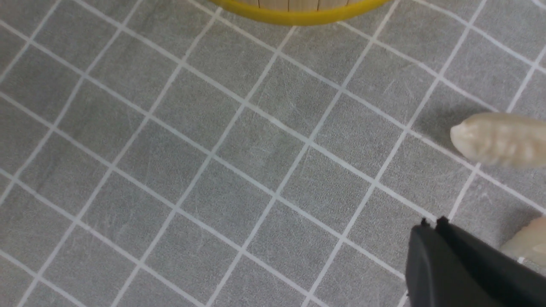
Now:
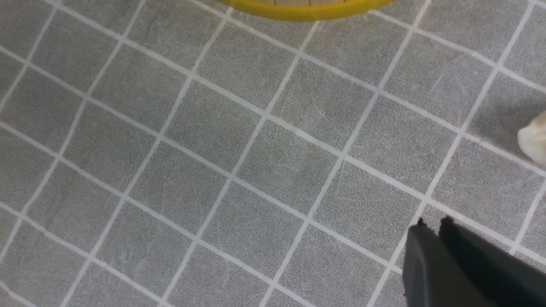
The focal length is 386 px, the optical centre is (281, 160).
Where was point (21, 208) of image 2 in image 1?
[14, 172]
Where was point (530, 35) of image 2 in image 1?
[467, 53]
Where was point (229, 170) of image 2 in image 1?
[209, 149]
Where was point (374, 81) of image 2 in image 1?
[338, 81]
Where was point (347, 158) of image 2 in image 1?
[312, 145]
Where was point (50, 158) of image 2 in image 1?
[45, 128]
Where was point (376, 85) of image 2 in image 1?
[340, 84]
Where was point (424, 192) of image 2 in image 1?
[373, 176]
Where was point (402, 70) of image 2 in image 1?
[362, 74]
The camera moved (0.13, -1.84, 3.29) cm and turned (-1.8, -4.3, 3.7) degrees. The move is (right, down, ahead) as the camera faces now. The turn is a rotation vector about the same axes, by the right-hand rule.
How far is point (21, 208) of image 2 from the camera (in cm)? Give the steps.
Same point in image 1: (14, 172)
Lens distortion: small
Corrected for the turn = (14, 172) rotated by (1.8, 4.3, -3.7) degrees = (56, 175)
Parallax in x = 56 - 21 = 35 px
Pixels from centre = 56 - 281 = -225 px
Depth = (focal length * move right - pixels from centre * move ahead) / parallax = (386 * 0.13 - (-225) * 3.29) / 35 = (50.18 - (-740.25)) / 35 = 790.43 / 35 = 22.6 cm
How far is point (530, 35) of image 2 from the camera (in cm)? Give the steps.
Same point in image 1: (467, 53)
Lens distortion: small
Corrected for the turn = (467, 53) rotated by (1.8, 4.3, -3.7) degrees = (498, 22)
Parallax in x = 498 - 530 = -32 px
Pixels from centre = 498 - 281 = 217 px
Depth = (focal length * move right - pixels from centre * move ahead) / parallax = (386 * 0.13 - 217 * 3.29) / (-32) = (50.18 - 713.93) / (-32) = -663.75 / (-32) = 20.7 cm
